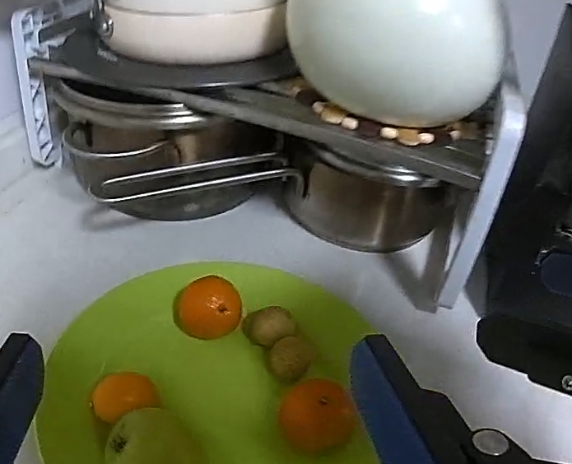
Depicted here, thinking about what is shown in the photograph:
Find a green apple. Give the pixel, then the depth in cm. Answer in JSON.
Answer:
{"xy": [151, 453], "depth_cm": 22.2}

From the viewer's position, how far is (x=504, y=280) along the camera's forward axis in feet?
1.181

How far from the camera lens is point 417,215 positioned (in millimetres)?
415

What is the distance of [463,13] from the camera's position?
10.42 inches

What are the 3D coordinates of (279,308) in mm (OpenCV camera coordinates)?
(-4, 51, 331)

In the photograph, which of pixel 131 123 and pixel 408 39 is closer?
pixel 408 39

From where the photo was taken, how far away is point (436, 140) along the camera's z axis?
32.4 cm

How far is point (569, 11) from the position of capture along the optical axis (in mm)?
297

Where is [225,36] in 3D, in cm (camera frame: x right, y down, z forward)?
(-4.1, -14.4, 35.1)

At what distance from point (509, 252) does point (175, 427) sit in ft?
0.874

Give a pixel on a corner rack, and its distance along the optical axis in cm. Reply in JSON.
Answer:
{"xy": [244, 95], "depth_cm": 34.9}

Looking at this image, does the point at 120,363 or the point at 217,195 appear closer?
the point at 120,363

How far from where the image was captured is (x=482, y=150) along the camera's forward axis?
326 mm

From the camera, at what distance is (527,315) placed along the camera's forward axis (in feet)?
1.199

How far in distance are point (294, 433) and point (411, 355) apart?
121mm

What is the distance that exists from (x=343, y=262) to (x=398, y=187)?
0.260ft

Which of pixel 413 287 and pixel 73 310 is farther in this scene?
pixel 413 287

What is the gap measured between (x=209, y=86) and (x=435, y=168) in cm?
16.6

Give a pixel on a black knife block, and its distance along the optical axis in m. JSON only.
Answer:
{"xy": [544, 178], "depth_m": 0.315}

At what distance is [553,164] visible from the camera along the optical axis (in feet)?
0.987

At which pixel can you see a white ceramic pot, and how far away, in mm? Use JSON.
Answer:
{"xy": [397, 30], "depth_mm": 270}
